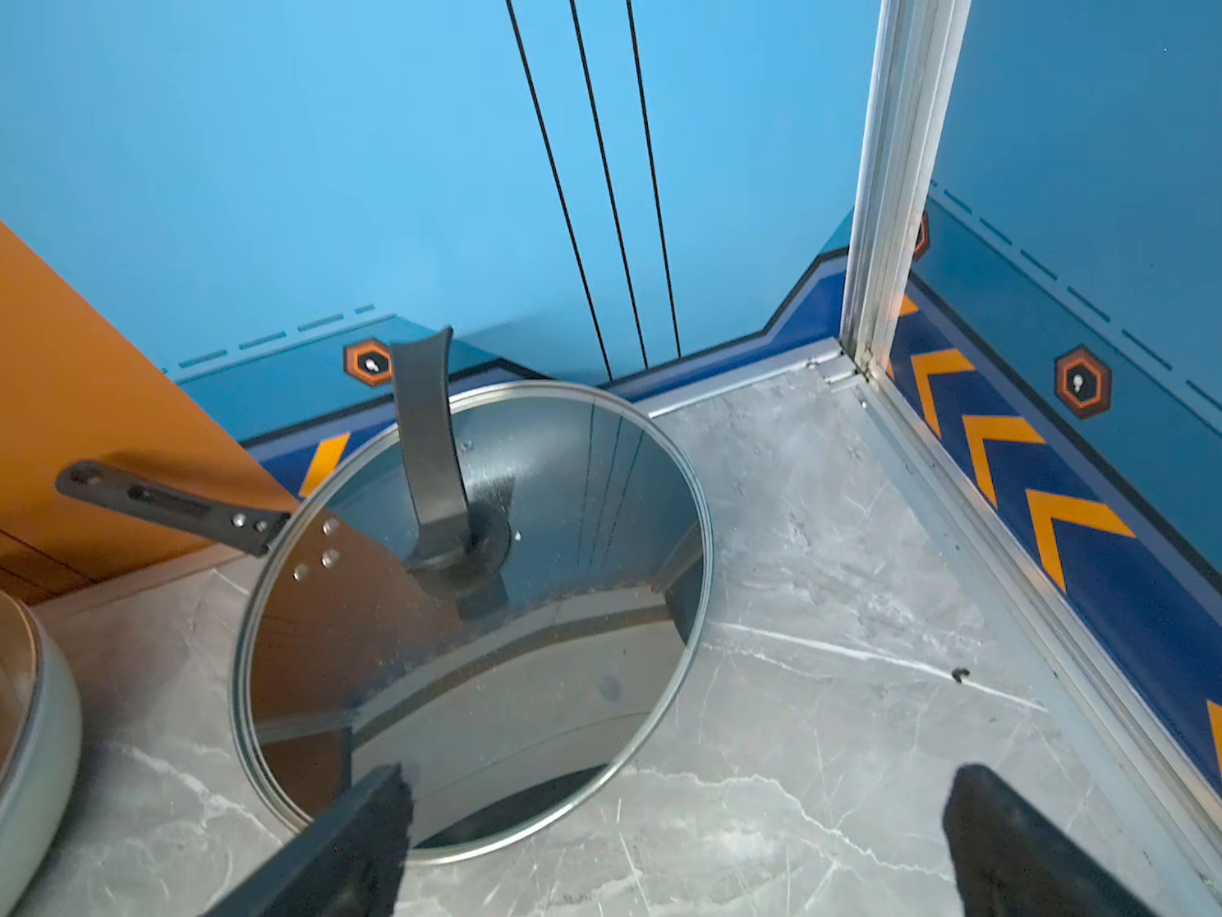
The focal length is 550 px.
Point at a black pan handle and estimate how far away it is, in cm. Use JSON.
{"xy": [89, 481], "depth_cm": 41.5}
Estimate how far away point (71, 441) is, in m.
0.432
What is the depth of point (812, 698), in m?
0.375
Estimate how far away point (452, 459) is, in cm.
32.8
